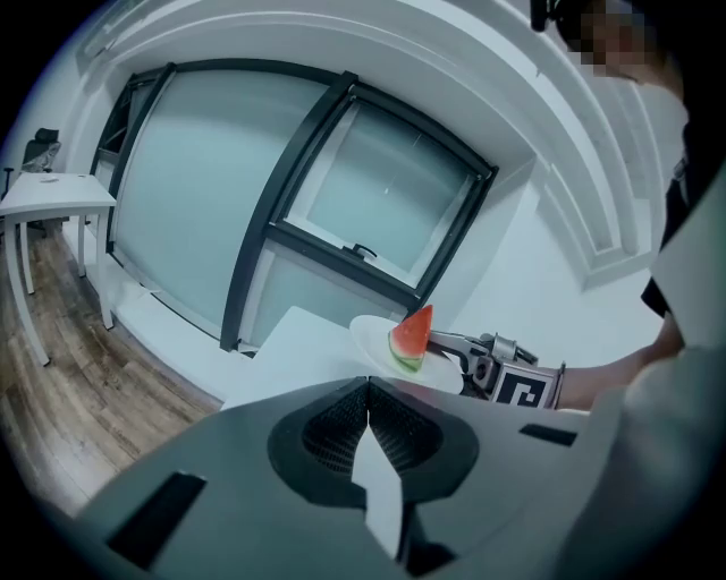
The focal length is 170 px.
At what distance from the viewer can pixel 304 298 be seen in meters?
0.893

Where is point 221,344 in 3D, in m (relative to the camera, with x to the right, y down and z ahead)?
(-0.884, 0.334, 0.852)

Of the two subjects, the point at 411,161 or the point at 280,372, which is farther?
the point at 411,161

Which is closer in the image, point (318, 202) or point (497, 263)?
point (497, 263)

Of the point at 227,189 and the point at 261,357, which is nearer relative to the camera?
the point at 261,357

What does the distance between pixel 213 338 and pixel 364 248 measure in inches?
43.70

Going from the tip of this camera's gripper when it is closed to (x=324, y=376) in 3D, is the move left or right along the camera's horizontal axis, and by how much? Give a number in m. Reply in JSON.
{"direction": "left", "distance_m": 0.089}

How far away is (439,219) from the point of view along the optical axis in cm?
80.0

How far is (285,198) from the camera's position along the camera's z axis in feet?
2.220

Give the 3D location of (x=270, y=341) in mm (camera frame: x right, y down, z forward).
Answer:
(-201, 108, 331)

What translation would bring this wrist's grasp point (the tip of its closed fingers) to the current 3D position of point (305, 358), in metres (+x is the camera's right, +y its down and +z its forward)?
(-0.135, 0.092, 0.234)

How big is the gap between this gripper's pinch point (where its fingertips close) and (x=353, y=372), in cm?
30.4

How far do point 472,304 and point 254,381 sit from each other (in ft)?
2.215

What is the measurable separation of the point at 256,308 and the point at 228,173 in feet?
2.494

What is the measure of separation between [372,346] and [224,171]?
3.662 feet

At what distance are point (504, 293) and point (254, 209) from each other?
111.2 cm

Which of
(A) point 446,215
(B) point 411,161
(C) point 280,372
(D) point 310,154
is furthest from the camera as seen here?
(A) point 446,215

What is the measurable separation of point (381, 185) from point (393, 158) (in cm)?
15.2

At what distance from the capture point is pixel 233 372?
77.9cm

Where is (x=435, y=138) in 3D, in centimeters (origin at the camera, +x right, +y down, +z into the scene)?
(33.9, -73.8, 62.8)

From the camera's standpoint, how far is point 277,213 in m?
0.691

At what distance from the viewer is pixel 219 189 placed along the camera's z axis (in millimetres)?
664

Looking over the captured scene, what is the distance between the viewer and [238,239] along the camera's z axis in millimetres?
757

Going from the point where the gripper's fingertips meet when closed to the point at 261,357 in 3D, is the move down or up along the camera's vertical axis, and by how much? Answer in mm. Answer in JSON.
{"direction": "down", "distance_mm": 72}

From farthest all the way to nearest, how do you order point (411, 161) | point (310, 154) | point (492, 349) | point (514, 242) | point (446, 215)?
1. point (446, 215)
2. point (411, 161)
3. point (310, 154)
4. point (514, 242)
5. point (492, 349)

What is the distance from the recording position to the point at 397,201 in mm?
764

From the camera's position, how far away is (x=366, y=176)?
2.359 ft
